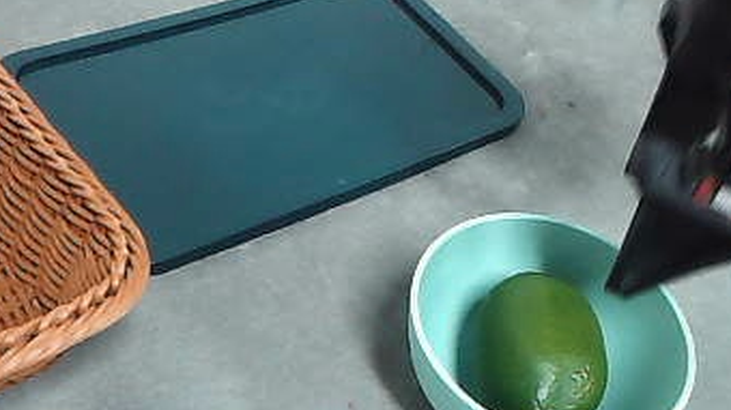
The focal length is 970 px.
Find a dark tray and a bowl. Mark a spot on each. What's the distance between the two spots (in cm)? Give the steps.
Dark tray: pixel (239, 116), depth ≈ 52.8 cm
Bowl: pixel (650, 353), depth ≈ 42.5 cm
Difference across the image ≈ 22.3 cm
Depth difference = 52.8 − 42.5 = 10.3 cm
Straight-line distance = √(difference across the image² + depth difference²) = √(22.3² + 10.3²) = 24.6 cm
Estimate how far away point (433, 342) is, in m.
0.44
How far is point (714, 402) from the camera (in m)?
0.46
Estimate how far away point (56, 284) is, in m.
0.41
